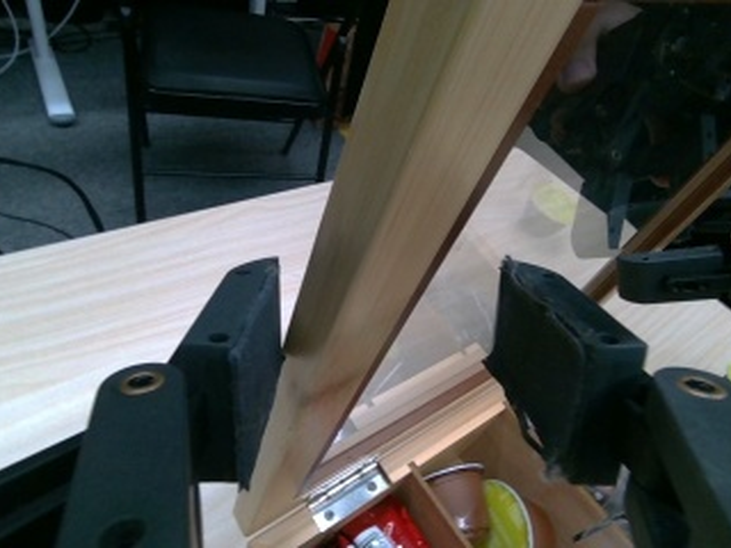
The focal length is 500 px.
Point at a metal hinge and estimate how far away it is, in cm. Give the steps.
Position in the image: (355, 487)
Edges: (312, 513), (382, 473)
Size in the image = √((382 - 312)² + (513 - 473)²) = 81 px
Real size ≈ 3.6 cm
Depth = focal length · real size / size in the image = 500 · 3.6 / 81 = 22.2 cm
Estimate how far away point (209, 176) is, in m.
1.416
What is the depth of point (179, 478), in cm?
5.2
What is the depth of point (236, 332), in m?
0.077
